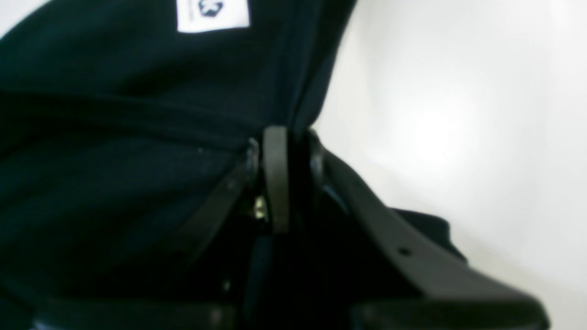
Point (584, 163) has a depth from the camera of 12.9 centimeters.
